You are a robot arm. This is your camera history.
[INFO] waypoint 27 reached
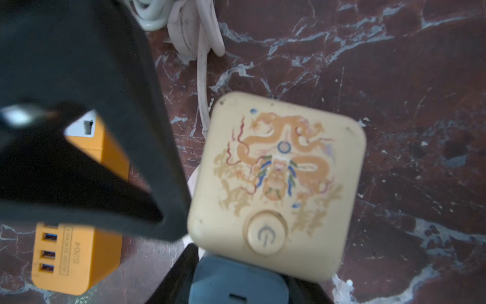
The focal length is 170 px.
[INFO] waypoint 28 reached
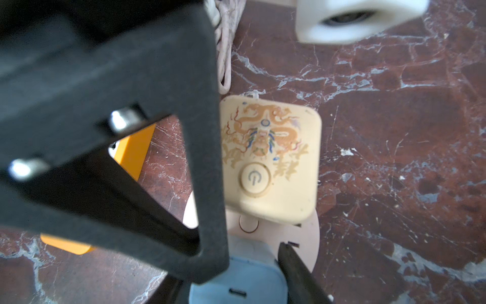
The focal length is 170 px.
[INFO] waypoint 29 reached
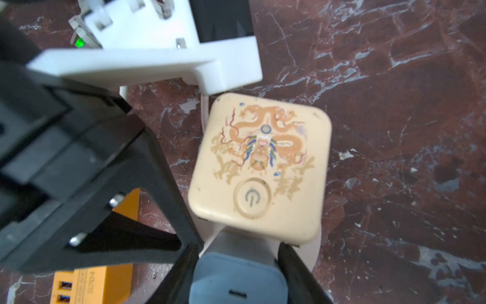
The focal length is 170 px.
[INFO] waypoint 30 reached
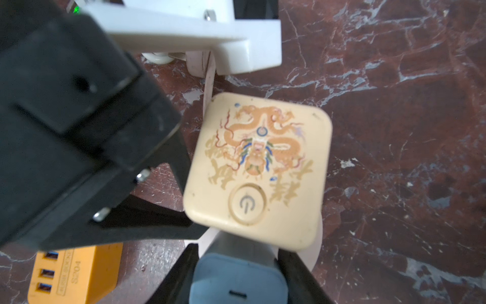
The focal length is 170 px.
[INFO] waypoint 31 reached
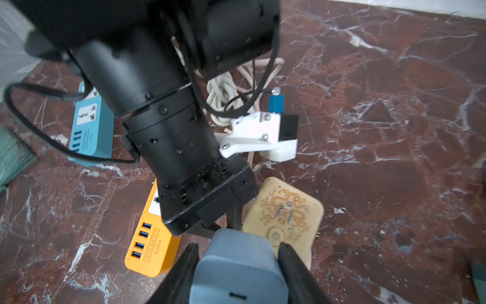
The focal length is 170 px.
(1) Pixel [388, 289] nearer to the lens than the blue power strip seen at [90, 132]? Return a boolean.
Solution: True
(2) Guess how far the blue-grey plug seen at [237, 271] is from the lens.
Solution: 7.4 cm
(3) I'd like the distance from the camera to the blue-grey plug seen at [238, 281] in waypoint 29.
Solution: 7.4 cm
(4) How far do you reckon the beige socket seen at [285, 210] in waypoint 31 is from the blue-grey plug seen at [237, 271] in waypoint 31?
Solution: 8.7 cm
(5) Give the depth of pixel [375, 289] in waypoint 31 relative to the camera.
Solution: 19.2 cm
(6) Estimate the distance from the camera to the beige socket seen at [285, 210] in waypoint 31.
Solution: 15.0 cm
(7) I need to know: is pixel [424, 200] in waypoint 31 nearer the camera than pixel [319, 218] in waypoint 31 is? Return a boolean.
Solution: False
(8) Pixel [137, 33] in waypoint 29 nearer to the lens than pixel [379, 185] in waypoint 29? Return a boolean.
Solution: True
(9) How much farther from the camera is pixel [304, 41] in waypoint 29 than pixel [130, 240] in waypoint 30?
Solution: 8.8 cm
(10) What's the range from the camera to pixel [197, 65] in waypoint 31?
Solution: 11.7 cm
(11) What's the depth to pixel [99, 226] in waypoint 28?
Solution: 4.7 cm
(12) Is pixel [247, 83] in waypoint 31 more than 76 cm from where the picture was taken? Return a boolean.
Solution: False
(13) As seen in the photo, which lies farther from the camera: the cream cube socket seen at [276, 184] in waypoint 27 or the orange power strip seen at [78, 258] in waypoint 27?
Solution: The orange power strip
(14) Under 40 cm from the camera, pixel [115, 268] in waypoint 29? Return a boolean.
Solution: True
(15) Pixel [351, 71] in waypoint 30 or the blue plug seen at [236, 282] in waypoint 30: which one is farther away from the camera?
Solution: Pixel [351, 71] in waypoint 30
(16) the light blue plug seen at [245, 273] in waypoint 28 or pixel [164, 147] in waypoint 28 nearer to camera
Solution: The light blue plug seen at [245, 273] in waypoint 28
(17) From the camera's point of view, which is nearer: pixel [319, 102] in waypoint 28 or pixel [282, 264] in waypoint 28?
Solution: Pixel [282, 264] in waypoint 28
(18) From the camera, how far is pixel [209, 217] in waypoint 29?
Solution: 7.5 cm
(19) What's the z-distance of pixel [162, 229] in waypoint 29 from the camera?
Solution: 16.7 cm
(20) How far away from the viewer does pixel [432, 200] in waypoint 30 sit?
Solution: 14.2 cm
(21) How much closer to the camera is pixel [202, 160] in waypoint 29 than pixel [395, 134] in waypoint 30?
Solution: 7.0 cm
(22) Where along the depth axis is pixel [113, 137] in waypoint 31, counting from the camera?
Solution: 31.0 cm
